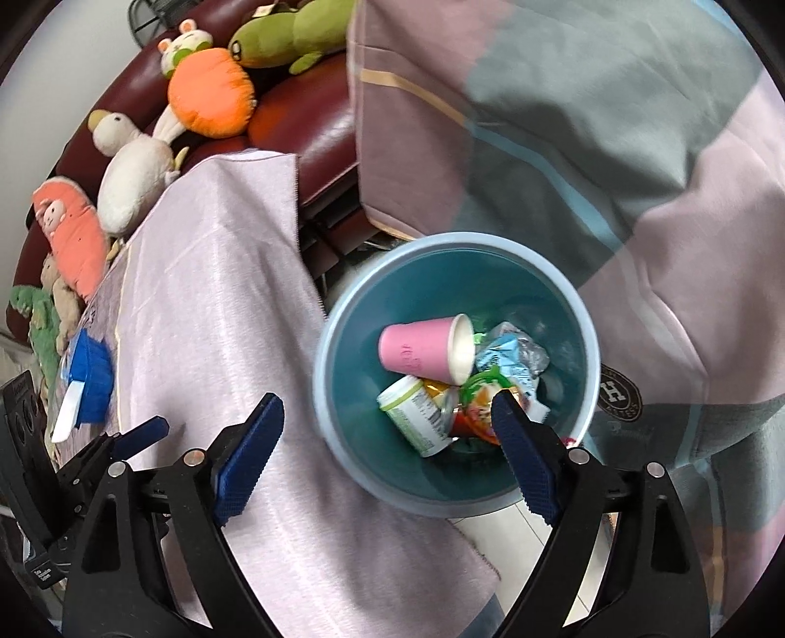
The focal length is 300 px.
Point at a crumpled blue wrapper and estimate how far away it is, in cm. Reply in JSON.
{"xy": [510, 351], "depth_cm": 27.3}
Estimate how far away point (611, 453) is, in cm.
25.4
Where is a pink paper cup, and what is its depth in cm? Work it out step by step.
Pixel: (422, 349)
Edges: (422, 321), (432, 381)
Size in the image = sqrt((432 - 422)**2 + (381 - 321)**2) = 61 px
True size ~ 6.0 cm
Depth = focal length * true size / size in the image = 300 * 6.0 / 61 = 29.5 cm
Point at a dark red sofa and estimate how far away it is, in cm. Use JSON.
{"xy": [304, 113], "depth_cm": 48.5}
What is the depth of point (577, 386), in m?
0.20
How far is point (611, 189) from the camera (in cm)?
13.7
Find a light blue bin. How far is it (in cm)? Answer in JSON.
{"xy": [441, 282], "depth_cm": 29.6}
